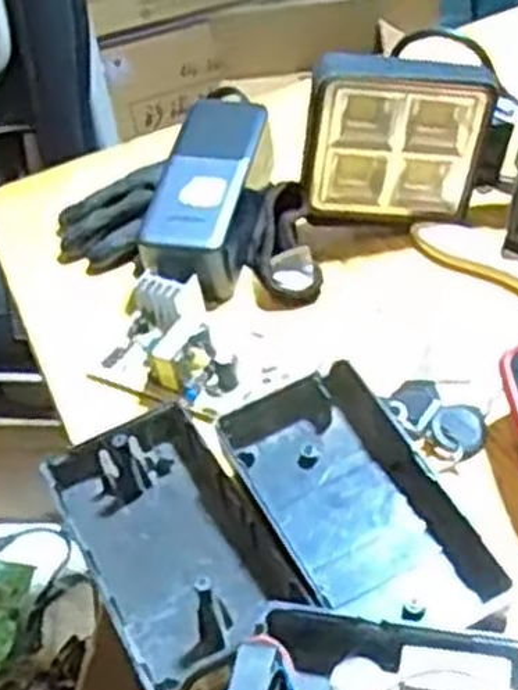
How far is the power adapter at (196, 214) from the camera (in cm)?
63.8
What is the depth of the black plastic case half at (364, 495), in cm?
48.7
